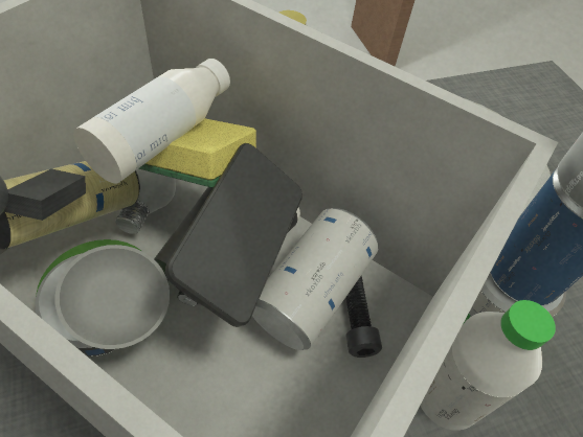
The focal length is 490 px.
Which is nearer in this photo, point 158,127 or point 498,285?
point 158,127

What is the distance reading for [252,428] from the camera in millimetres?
407

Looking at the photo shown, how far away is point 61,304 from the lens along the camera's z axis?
0.365m

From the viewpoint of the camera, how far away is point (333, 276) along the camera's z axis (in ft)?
1.360

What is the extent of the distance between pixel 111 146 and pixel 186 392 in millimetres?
220

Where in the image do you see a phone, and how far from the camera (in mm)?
(236,236), 361 mm

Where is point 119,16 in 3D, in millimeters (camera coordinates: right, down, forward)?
(-163, -192, 462)

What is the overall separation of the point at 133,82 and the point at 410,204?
319mm

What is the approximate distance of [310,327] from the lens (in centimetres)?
39.8

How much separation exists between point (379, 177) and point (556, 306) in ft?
0.631

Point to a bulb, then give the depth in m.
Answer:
(147,200), 0.497 m

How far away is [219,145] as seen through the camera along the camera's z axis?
385 mm

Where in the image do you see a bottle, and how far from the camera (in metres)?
(150, 119), 0.362 metres

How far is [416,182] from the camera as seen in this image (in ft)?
1.359

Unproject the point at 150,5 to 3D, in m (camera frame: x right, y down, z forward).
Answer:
(-0.136, -0.205, 0.470)

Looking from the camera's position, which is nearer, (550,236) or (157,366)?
(550,236)

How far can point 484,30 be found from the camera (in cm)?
260.4

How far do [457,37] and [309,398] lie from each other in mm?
2534

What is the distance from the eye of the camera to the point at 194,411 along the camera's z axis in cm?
41.1

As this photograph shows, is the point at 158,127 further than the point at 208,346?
No
